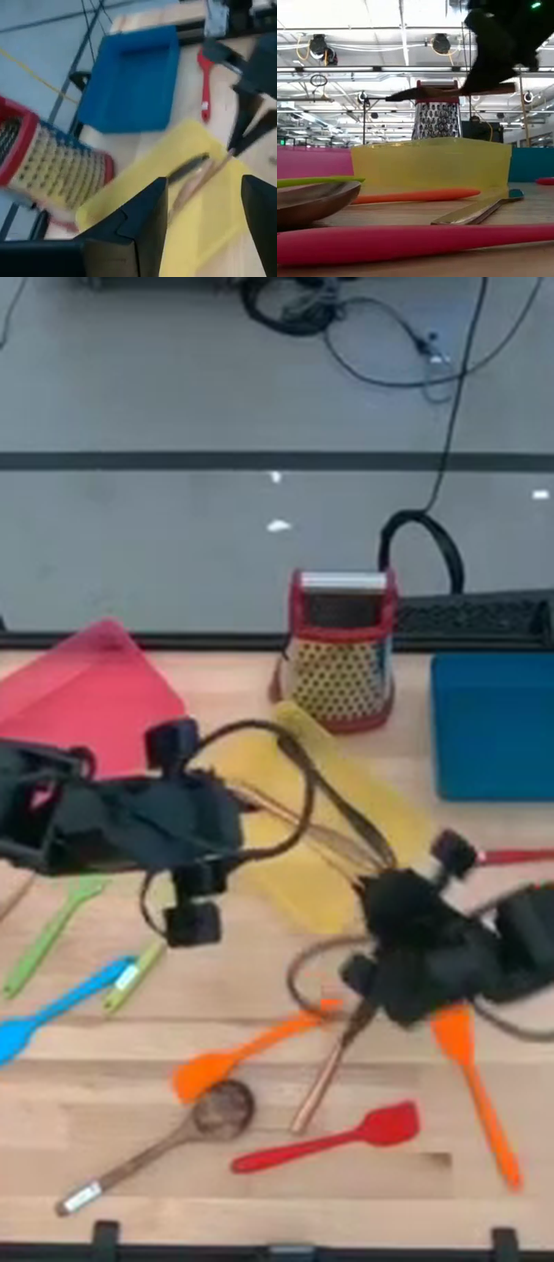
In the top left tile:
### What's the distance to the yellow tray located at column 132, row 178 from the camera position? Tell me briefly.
Its depth is about 442mm.

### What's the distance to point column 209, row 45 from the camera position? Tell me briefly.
Its depth is about 256mm.

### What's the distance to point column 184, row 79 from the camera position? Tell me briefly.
Its depth is about 560mm.

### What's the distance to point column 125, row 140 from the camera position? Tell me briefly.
Its depth is about 538mm.

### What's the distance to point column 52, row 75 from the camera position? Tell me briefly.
Its depth is about 2444mm.

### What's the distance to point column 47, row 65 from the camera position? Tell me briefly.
Its depth is about 2556mm.

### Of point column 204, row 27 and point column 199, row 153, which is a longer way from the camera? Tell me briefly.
Point column 204, row 27 is more distant.

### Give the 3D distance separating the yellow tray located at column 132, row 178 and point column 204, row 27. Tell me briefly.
Around 416mm, point to point.

